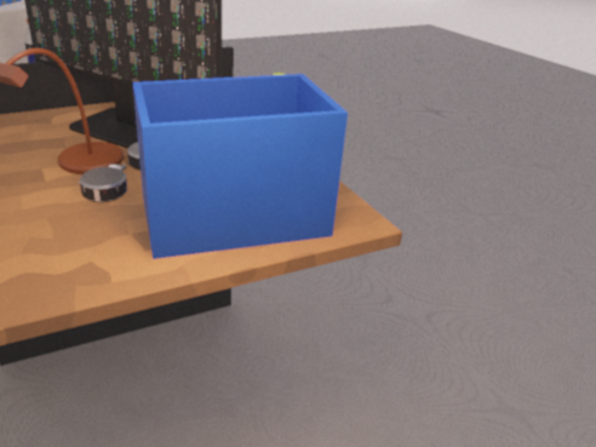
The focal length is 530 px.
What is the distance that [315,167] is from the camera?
2.666 ft

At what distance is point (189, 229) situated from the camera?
31.38 inches

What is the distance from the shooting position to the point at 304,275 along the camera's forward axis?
2.173m

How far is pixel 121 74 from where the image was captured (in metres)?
1.147

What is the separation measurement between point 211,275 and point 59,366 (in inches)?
45.57

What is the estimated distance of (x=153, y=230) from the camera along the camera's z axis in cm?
77.7

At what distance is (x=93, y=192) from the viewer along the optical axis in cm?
91.6

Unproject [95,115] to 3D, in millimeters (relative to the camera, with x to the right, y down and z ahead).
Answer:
(-508, -269, 1259)

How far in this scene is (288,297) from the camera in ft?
6.726

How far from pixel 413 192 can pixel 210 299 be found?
1394mm

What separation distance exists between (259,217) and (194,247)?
11.3 centimetres

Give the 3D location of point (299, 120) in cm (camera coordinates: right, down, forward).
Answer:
(0.1, -15.0, 76.0)

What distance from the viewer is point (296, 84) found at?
93.1 cm
